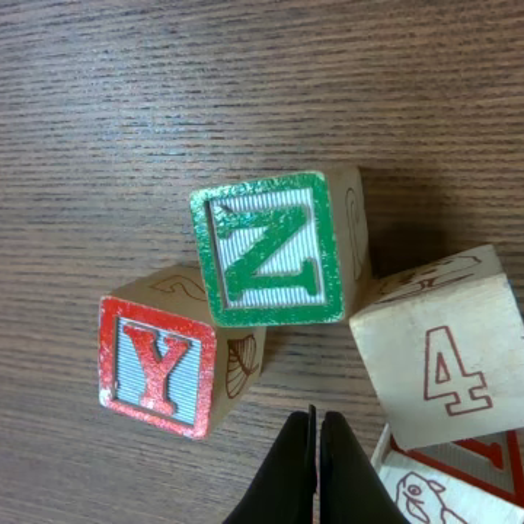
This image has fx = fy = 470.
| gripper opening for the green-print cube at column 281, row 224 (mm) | 36 |
